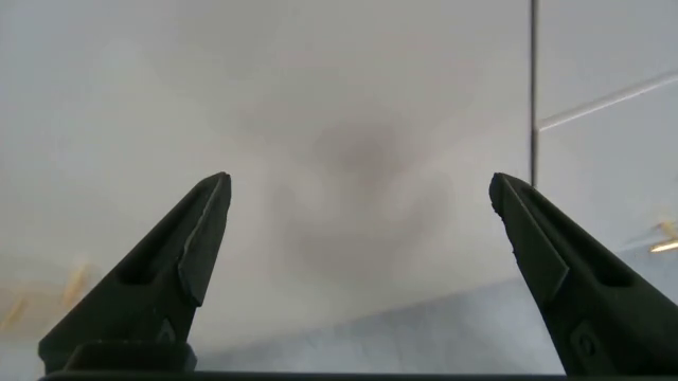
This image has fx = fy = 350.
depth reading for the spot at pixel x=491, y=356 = 0.59m
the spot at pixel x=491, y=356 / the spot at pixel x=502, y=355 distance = 0.02m
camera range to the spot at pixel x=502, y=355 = 0.59m
